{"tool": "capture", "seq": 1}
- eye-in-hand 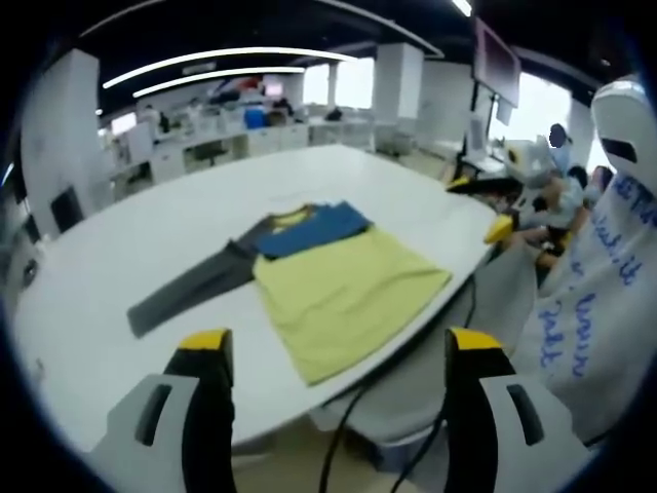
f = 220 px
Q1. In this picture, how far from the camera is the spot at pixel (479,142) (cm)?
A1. roughly 89.5 cm

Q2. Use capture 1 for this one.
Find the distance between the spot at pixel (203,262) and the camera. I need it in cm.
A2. roughly 43.5 cm

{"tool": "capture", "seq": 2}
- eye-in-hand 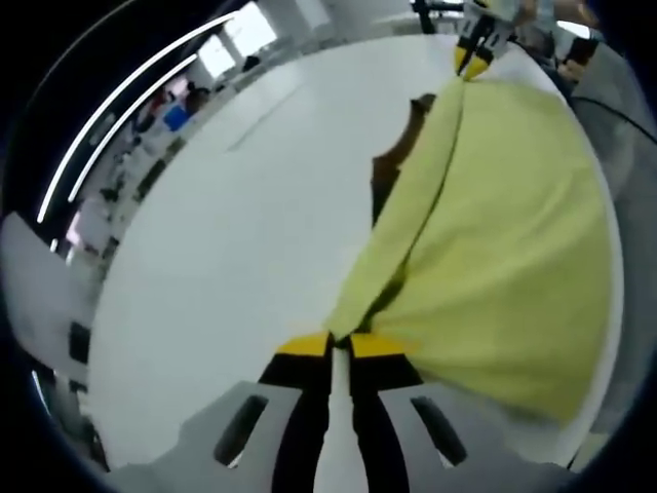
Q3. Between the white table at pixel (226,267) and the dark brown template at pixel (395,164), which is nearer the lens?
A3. the dark brown template

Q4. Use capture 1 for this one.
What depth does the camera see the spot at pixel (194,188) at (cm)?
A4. roughly 77.6 cm

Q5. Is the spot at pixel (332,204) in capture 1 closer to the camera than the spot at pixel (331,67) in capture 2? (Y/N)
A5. N

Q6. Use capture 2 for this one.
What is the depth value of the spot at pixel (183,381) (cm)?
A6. roughly 15.0 cm

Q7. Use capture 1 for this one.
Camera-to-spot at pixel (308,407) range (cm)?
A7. roughly 22.9 cm

